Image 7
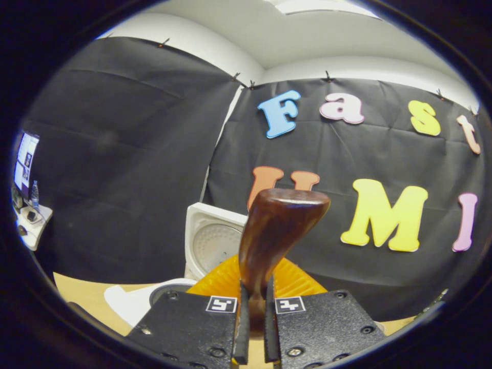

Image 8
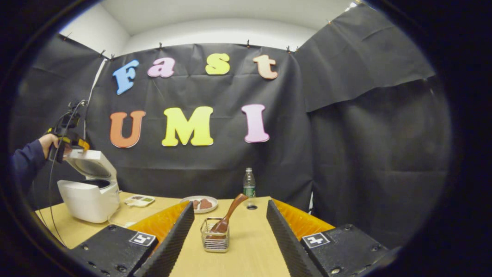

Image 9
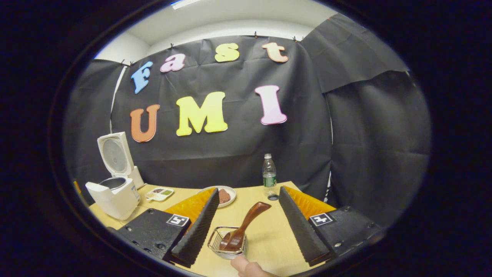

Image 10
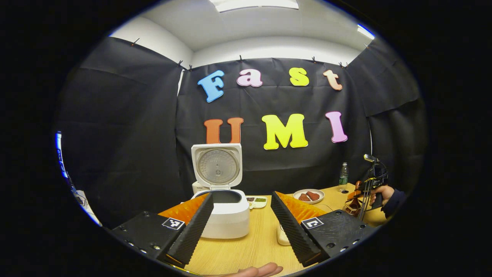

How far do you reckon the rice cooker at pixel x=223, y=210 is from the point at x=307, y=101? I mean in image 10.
95.3 centimetres
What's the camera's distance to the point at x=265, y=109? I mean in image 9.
76.5 centimetres
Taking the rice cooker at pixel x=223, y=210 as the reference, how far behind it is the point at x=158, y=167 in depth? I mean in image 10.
38.8 centimetres
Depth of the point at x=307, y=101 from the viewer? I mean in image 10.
84.0 centimetres
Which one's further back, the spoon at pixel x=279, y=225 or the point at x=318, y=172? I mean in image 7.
the point at x=318, y=172
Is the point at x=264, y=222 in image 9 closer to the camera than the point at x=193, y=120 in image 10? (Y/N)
Y
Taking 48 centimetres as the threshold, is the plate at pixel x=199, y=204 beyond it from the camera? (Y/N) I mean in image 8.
Y
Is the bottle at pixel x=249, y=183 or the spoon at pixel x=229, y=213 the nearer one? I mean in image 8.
the spoon
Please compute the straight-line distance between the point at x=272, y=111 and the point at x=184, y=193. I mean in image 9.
79.1 centimetres
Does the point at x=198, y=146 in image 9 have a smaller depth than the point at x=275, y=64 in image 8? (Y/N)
Y
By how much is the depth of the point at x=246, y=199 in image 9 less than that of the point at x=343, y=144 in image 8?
22.6 centimetres
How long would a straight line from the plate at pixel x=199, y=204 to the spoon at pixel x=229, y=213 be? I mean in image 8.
39.1 centimetres
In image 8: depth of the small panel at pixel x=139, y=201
59.4 centimetres
